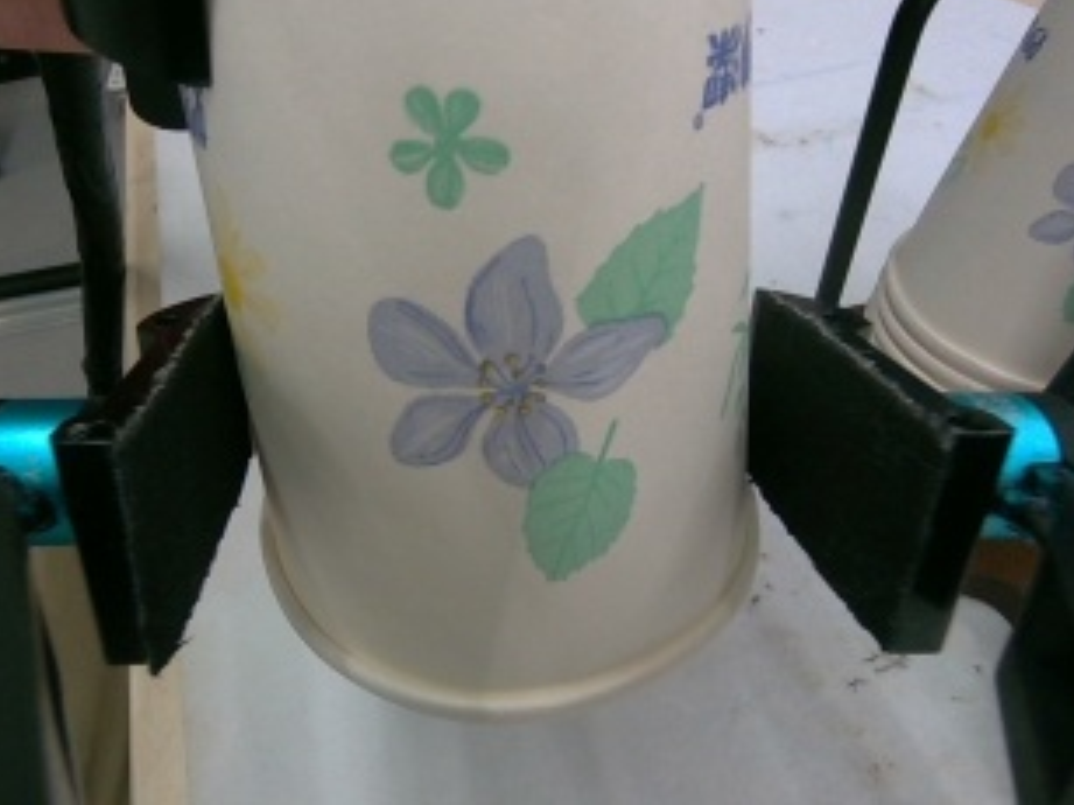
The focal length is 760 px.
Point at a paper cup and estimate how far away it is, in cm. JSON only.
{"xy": [474, 124], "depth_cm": 6.7}
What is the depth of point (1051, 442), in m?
0.08
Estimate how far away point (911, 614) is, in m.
0.08
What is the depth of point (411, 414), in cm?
8.1
